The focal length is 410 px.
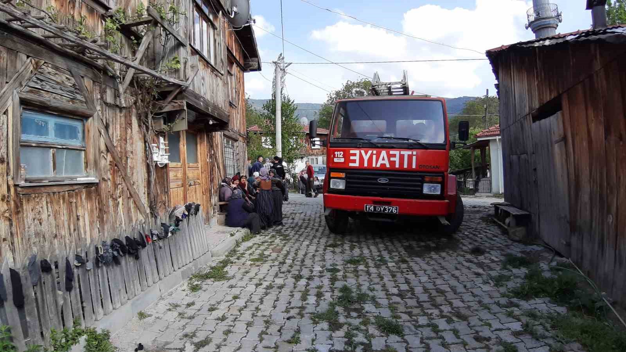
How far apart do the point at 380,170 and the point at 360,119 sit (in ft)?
4.04

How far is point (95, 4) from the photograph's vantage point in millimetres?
5234

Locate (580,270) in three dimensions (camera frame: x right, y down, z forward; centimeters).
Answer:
(334, 118, 511)

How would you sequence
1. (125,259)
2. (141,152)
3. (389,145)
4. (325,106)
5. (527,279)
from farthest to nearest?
1. (325,106)
2. (389,145)
3. (141,152)
4. (527,279)
5. (125,259)

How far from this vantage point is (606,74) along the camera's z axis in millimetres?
4223

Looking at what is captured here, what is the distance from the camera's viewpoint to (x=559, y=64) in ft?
18.8

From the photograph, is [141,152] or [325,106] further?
[325,106]

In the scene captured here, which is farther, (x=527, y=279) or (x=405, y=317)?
(x=527, y=279)

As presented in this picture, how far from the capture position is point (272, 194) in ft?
34.2

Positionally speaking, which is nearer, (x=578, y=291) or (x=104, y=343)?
(x=104, y=343)

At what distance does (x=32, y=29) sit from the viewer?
4051 millimetres

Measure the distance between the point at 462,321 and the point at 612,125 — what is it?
253cm

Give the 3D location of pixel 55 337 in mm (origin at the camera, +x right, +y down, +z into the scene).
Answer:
(-1978, 1241, 3141)

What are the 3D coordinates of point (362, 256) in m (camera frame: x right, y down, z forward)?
(0.86, 1.39, 7.07)

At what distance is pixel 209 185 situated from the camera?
10.2 metres

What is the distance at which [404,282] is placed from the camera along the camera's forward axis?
5.53 m

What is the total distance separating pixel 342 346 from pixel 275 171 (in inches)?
436

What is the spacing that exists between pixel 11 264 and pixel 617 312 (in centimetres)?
562

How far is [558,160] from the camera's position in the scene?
600 centimetres

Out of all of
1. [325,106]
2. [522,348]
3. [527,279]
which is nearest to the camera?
[522,348]

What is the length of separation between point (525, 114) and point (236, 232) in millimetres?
6281

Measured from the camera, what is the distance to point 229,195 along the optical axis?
33.2ft

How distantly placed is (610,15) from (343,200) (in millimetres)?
32656
